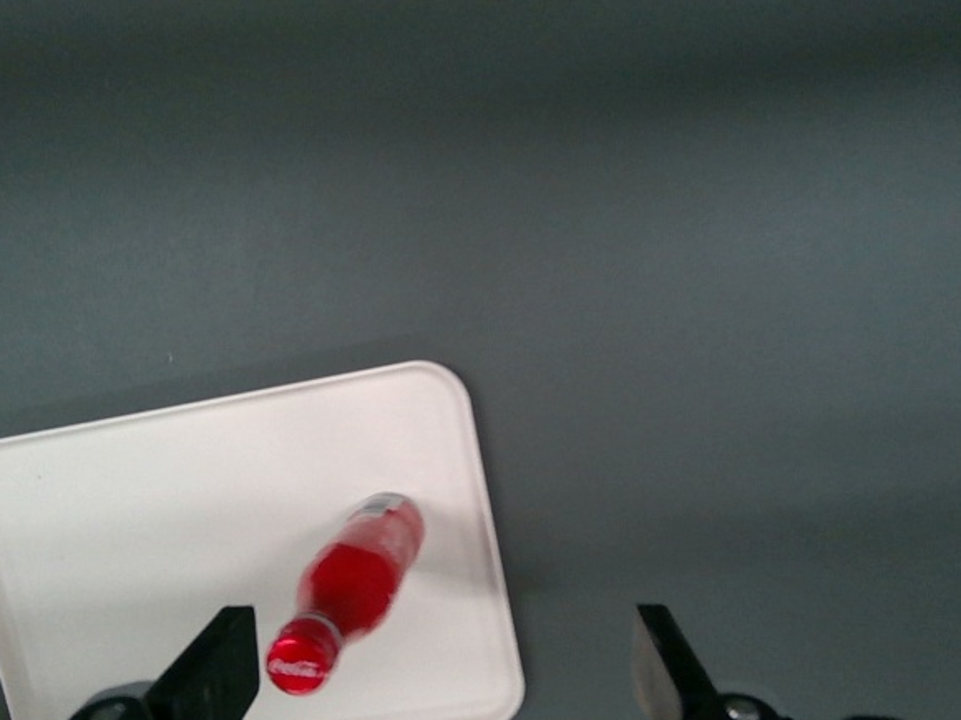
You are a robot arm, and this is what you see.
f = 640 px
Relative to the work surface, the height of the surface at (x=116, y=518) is 0 mm.
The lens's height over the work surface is 425 mm.
